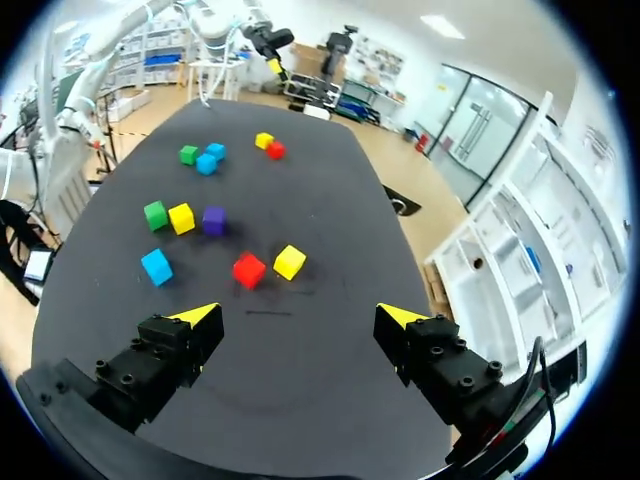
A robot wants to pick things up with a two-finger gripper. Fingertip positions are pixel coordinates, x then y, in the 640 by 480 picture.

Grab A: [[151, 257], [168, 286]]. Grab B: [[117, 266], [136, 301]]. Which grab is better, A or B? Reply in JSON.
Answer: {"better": "A", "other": "misses"}

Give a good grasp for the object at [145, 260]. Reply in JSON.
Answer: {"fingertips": [[143, 255], [181, 286]]}

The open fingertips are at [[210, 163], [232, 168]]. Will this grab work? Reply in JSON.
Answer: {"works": false, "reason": "finger_hits_object"}

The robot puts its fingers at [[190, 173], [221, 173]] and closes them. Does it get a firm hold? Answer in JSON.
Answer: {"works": false, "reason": "slips"}

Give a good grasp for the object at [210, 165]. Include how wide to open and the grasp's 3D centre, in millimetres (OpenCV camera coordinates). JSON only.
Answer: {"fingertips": [[191, 168], [221, 168]], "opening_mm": 64, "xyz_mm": [-203, -131, 382]}

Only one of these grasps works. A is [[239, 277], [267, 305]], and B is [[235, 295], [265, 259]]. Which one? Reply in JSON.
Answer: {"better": "B", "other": "finger_hits_object"}

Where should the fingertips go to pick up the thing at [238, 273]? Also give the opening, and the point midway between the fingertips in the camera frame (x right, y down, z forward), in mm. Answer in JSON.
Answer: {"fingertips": [[231, 292], [261, 256]], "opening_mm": 70, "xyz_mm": [-79, 54, 271]}

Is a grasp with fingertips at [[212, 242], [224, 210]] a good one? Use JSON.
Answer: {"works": true}

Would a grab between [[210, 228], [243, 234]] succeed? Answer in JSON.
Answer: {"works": false, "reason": "finger_hits_object"}

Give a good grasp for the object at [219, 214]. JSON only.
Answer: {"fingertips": [[199, 222], [231, 227]]}

